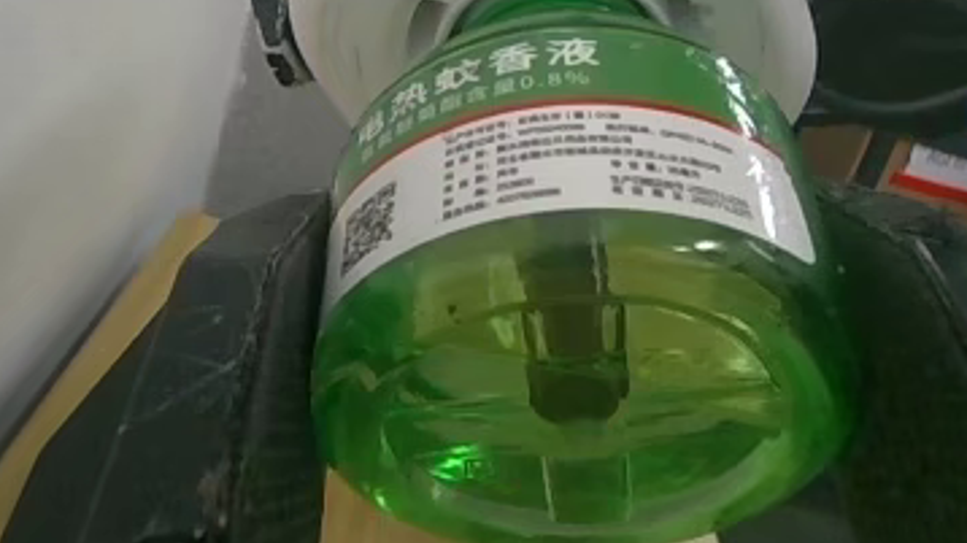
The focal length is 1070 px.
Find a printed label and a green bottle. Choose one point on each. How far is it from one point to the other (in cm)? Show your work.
Printed label: at (546, 158), depth ≈ 7.5 cm
Green bottle: at (582, 349), depth ≈ 7.5 cm
Gap in the image plane ≈ 1.4 cm
Depth gap = 7.5 − 7.5 = 0.0 cm
Straight-line distance = √(gap in the image plane² + depth gap²) = √(1.4² + 0.0²) = 1.4 cm
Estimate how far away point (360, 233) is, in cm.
7.8
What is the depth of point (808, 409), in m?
0.08
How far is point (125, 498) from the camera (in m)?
0.06
